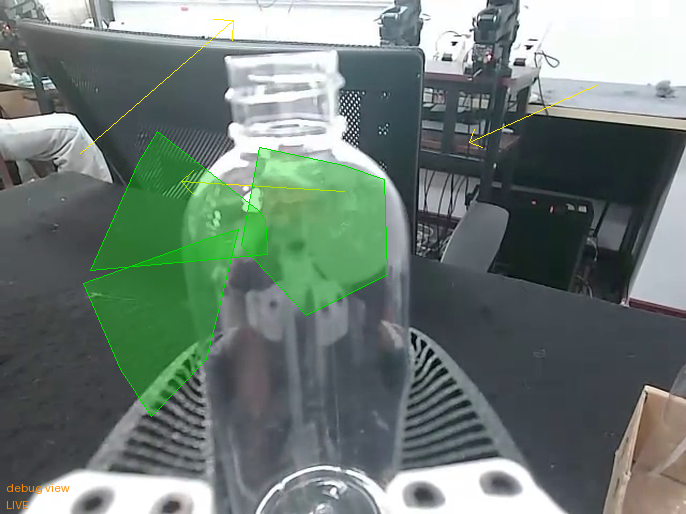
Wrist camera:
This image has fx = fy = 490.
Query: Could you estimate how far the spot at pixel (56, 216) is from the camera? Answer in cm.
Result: 58.8
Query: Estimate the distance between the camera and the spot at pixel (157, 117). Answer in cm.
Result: 59.2
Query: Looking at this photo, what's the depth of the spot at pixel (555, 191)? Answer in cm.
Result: 142.4
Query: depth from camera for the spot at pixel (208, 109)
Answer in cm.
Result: 54.3
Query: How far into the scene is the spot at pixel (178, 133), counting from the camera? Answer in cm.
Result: 59.6
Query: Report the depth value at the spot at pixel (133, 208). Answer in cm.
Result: 61.1
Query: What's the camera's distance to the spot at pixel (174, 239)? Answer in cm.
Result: 54.2
